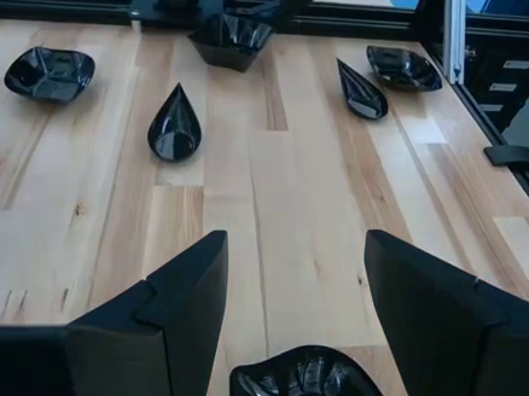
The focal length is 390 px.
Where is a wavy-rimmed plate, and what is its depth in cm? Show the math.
Position in the image: (306, 376)
Opposite edges: (233, 370), (364, 370)
Apparent size = 364 − 233 = 131 px
Actual size ≈ 7.6 cm
Distance = focal length × actual size / apparent size = 390 × 7.6 / 131 = 22.6 cm
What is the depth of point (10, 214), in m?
0.310
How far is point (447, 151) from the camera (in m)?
0.421
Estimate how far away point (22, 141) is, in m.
0.366
